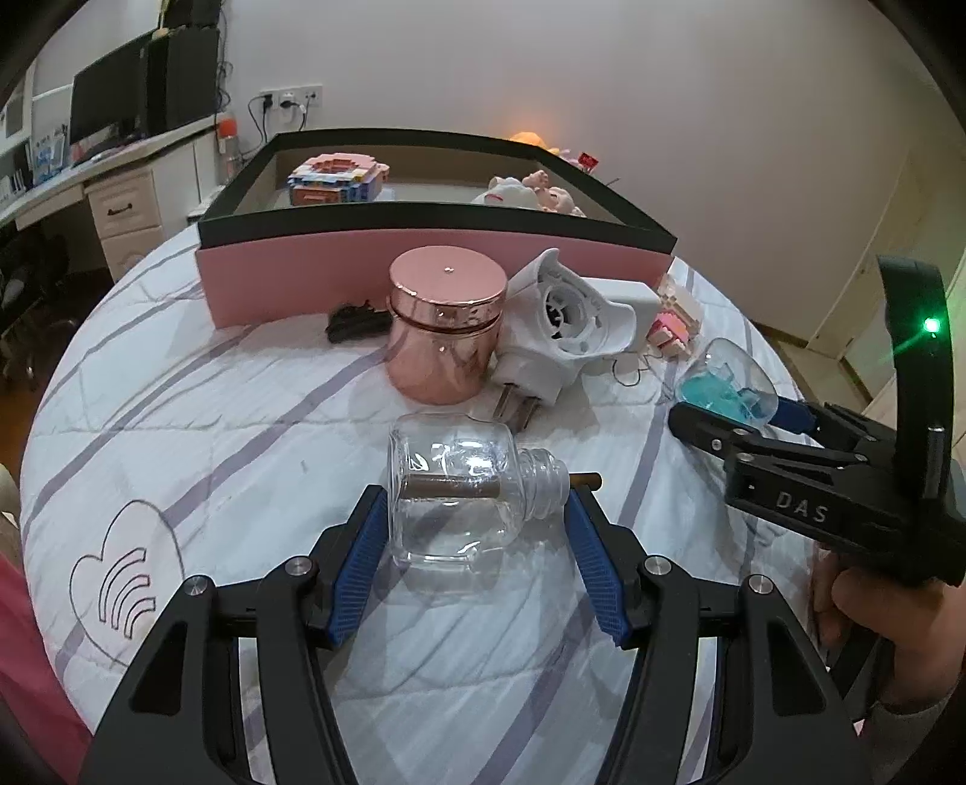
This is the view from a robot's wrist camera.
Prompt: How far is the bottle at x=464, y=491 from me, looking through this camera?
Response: Roughly 11.1 cm.

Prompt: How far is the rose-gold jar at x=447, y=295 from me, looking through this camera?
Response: Roughly 12.4 cm.

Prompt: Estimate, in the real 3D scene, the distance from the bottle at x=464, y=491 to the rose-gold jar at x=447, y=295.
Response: Looks like 6.5 cm.

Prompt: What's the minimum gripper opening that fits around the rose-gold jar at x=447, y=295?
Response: About 4.0 cm across.

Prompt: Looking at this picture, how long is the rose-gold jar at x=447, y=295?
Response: I make the rose-gold jar at x=447, y=295 about 6.5 cm.

